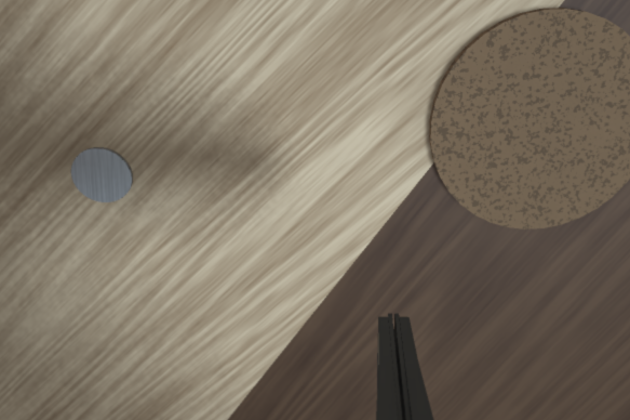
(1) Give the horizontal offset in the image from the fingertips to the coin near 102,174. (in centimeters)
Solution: Left by 11.2 centimeters.
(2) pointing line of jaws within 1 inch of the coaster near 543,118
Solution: No.
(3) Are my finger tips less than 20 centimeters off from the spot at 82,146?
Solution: Yes.
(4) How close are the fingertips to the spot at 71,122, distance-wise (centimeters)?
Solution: 15.8 centimeters.
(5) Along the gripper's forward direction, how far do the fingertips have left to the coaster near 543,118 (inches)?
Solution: 4.0 inches.
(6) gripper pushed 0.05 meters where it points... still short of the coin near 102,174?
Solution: Yes.
